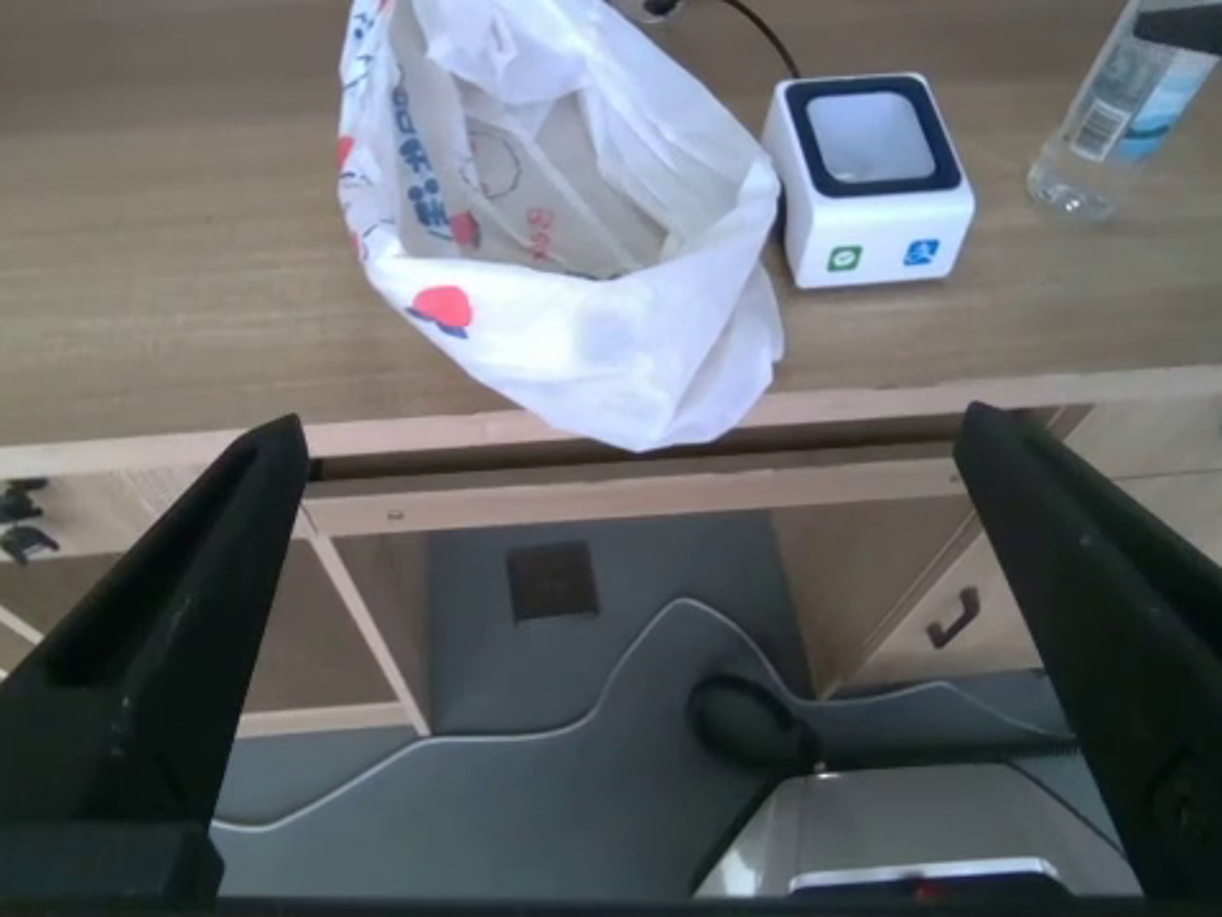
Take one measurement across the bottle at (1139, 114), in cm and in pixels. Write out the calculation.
Physical span ≈ 5.5 cm
Endpoints: (1084, 82), (1170, 132)
Apparent span = √((1170 - 1084)² + (132 - 82)²) = 99 px
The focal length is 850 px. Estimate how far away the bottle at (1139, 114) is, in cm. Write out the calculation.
Distance from the camera = focal length × physical span / apparent span = 850 × 5.5 / 99 = 47.2 cm
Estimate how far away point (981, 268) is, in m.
0.509
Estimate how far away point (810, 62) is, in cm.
62.8
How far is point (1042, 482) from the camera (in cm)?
10.8
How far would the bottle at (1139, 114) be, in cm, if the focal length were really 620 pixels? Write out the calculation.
Distance from the camera = focal length × physical span / apparent span = 620 × 5.5 / 99 = 34.4 cm
